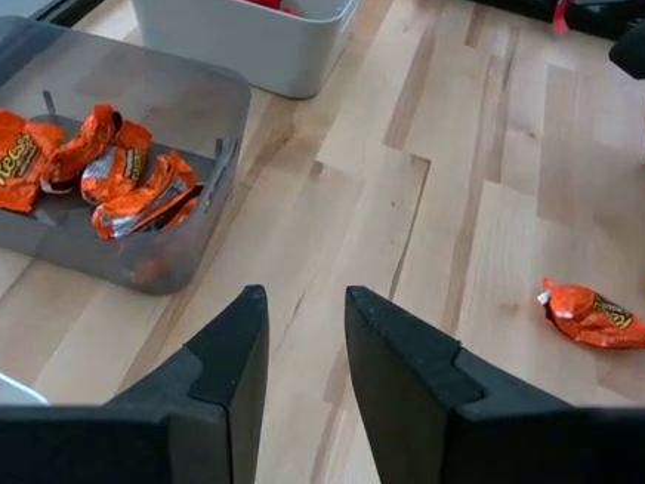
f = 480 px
Rotate the picture so its left edge becomes the top. Is the orange-red packet at (x=123, y=210) now below or above the orange candy packet at (x=583, y=314)?
Answer: above
In image coordinates where y increases downward, which object has the bigger y value: the orange-red packet at (x=123, y=210) or the orange candy packet at (x=583, y=314)?
Answer: the orange candy packet
Loading items starting from the right side of the image, is the orange-red packet at (x=123, y=210) loaded after or before the orange candy packet at (x=583, y=314)?
Answer: after
Printing this photo line by line beginning at the top, would the orange-red packet at (x=123, y=210) start printing earlier than the orange candy packet at (x=583, y=314)?
Answer: yes
